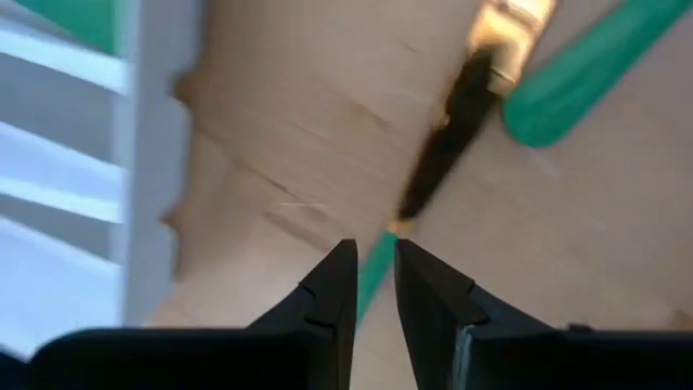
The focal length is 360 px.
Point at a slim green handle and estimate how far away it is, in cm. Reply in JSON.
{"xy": [547, 104], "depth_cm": 11.6}
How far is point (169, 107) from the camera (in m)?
0.129
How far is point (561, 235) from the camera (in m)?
0.130
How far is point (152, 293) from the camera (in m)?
0.157
